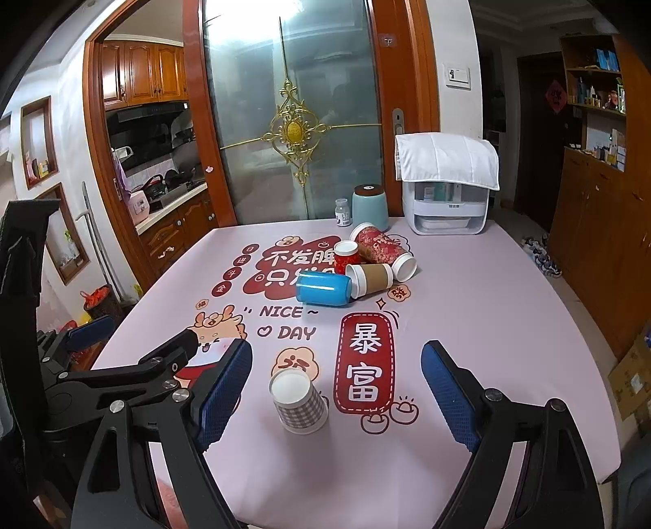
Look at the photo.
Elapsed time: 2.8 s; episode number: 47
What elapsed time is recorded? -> 2.8 s
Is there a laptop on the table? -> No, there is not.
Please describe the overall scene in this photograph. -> Black gripper arms with blue pads extend over a table with a pale pink cover decorated with red Chinese characters and cartoon designs. Several cups lie or stand on the table, with a covered white container and a blue canister near its far edge. Behind it are a wood-framed frosted glass door, a kitchen with wooden cabinets, and tall wooden cabinets on the right.
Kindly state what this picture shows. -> The picture shows a robotic gripper positioned over a pink-covered dining table holding several cups in a home, with a kitchen visible in the background.
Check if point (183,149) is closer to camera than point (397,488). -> nope
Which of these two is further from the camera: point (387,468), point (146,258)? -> point (146,258)
